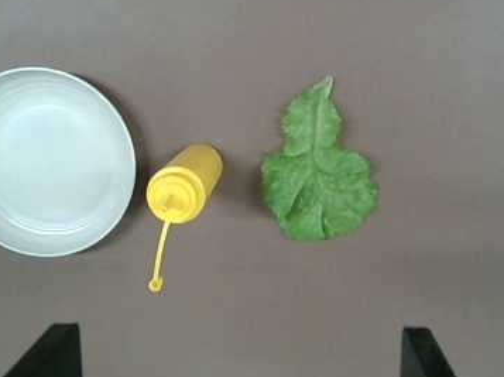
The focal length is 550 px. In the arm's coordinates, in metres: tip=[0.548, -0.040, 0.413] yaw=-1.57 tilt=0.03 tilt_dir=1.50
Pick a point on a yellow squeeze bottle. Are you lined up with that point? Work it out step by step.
Yellow squeeze bottle: at (181, 188)
Spot straight below the gripper: (280, 153)
Offset right in the image ≈ -0.074 m
Offset up in the image ≈ -0.007 m
Image right, in the arm's axes = (cos(yaw), sin(yaw)) = (cos(-1.57), sin(-1.57)) = (0.001, -1.000)
Image up, in the arm's axes = (-sin(yaw), cos(yaw)) = (1.000, 0.001)
Move = offset right · image right + offset up · image up = -0.074 · (0.001, -1.000) + (-0.007) · (1.000, 0.001) = (-0.007, 0.074) m
Target = tip + move = (0.548, -0.040) + (-0.007, 0.074) = (0.541, 0.034) m
Distance to move = √((-0.007)² + 0.074²) = 0.074 m
Lined up (within 0.02 m)? 0.074 ≥ 0.02, so no
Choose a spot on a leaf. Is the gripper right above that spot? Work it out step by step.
Leaf: at (318, 184)
Spot straight below the gripper: (280, 153)
Offset right in the image ≈ 0.039 m
Offset up in the image ≈ -0.032 m
Image right, in the arm's axes = (cos(yaw), sin(yaw)) = (cos(-1.57), sin(-1.57)) = (0.001, -1.000)
Image up, in the arm's axes = (-sin(yaw), cos(yaw)) = (1.000, 0.001)
Move = offset right · image right + offset up · image up = 0.039 · (0.001, -1.000) + (-0.032) · (1.000, 0.001) = (-0.032, -0.039) m
Target = tip + move = (0.548, -0.040) + (-0.032, -0.039) = (0.516, -0.079) m
Distance to move = √((-0.032)² + (-0.039)²) = 0.050 m
Lined up (within 0.02 m)? 0.050 ≥ 0.02, so no
